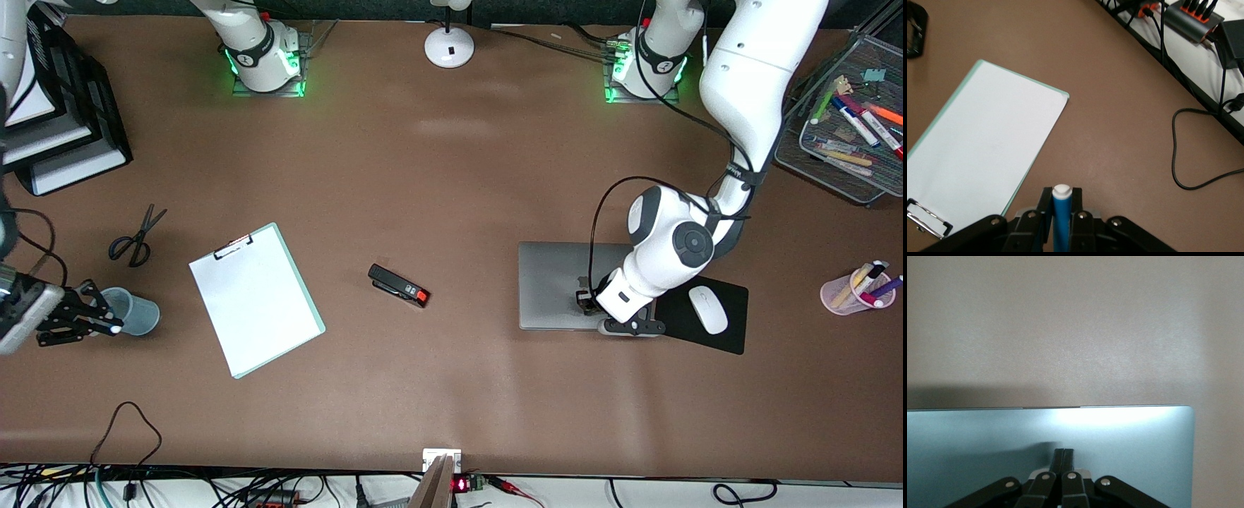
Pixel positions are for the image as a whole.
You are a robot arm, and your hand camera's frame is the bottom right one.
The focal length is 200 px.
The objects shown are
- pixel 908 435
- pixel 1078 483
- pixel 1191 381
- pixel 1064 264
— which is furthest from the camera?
pixel 1191 381

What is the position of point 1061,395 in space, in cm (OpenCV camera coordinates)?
(-1.6, 1.1, 19.8)

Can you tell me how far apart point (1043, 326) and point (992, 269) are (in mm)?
68

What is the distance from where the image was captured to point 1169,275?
8.72 inches

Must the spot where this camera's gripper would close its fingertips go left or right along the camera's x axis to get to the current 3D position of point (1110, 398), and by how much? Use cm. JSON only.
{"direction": "right", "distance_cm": 4.4}

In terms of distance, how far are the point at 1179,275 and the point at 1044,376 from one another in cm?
18.6

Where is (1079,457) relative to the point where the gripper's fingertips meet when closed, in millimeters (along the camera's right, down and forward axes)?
(13, 9, 33)

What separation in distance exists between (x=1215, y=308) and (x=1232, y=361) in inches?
2.61

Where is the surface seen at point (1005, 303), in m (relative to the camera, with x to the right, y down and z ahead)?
(-0.066, -0.075, 0.187)

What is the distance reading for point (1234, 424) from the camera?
9.51 inches

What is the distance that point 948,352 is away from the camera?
0.583ft

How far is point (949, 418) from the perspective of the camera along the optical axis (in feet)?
0.569

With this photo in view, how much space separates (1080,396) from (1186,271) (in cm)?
18.4

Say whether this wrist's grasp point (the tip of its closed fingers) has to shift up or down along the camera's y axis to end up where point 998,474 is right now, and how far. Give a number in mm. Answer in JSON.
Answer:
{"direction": "down", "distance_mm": 20}

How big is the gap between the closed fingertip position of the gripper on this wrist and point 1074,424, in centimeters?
4.1

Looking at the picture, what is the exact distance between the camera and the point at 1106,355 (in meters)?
0.208

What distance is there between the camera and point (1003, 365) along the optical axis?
0.187 m

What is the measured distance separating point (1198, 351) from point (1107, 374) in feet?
0.372

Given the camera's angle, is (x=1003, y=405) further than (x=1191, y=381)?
No

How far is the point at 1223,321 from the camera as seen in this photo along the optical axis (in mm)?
236

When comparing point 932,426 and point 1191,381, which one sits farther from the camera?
point 1191,381

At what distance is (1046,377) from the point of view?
7.70 inches

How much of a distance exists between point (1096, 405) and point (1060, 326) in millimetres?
87

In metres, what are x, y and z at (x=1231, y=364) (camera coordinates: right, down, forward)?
(0.183, -0.024, 0.239)

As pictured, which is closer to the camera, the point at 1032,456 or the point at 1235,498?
the point at 1032,456

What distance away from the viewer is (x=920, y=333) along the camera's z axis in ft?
0.568

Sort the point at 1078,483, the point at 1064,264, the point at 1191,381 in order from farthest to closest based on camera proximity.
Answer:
the point at 1191,381
the point at 1064,264
the point at 1078,483
